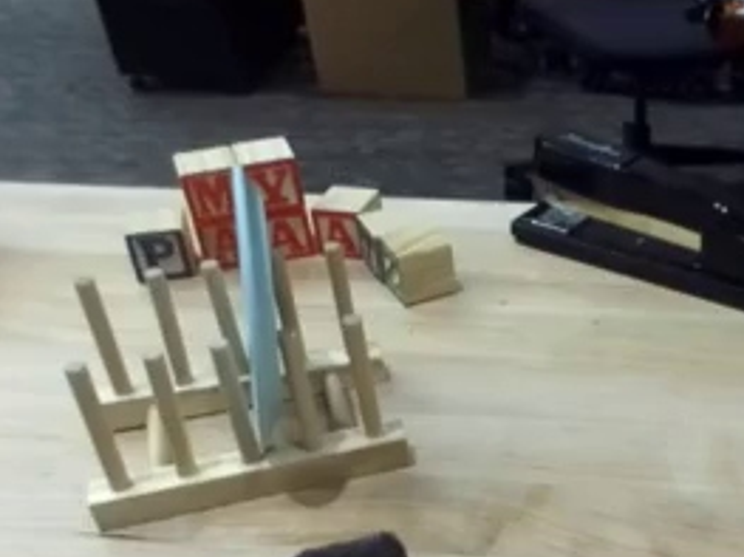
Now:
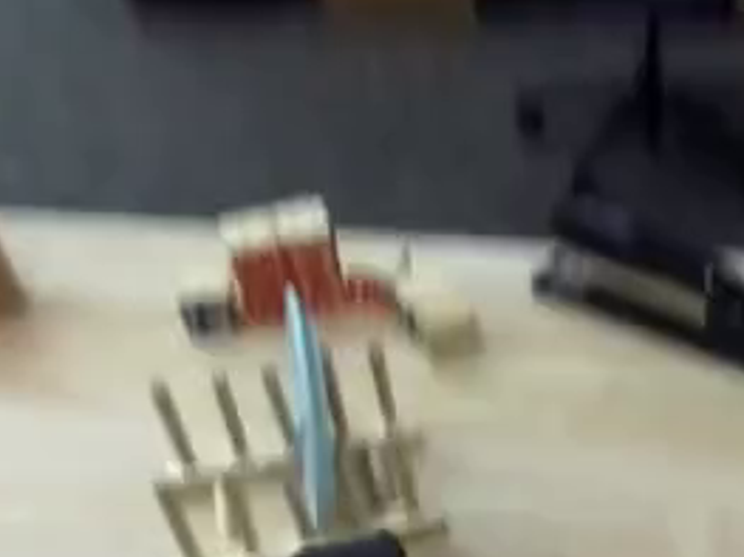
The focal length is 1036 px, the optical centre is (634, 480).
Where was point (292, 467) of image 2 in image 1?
[240, 396]
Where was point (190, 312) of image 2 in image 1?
[138, 248]
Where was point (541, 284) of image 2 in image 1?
[523, 225]
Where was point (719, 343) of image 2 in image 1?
[717, 270]
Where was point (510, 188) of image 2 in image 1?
hidden
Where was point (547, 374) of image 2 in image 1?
[528, 312]
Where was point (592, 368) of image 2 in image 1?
[577, 306]
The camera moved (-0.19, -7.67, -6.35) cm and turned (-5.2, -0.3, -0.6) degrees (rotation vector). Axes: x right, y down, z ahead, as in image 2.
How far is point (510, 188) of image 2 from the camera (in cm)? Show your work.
In image 1: hidden, so can't triangulate
Depth by eye ≈ 241.4 cm
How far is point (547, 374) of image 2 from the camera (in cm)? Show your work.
In image 1: (528, 312)
Lens distortion: small
Without the rotation = (528, 312) rotated by (5.2, 0.3, 0.6) degrees = (534, 213)
Shift in y = 213 − 374 = -161 px
Pixels from centre = 213 − 480 = -267 px
Depth = (focal length × move down − pixels from centre × move ahead) / shift = (1036 × (-7.67) − (-267) × (-6.35)) / (-161) = (-7946.12 − 1695.45) / (-161) = -9641.57 / (-161) = 59.9 cm
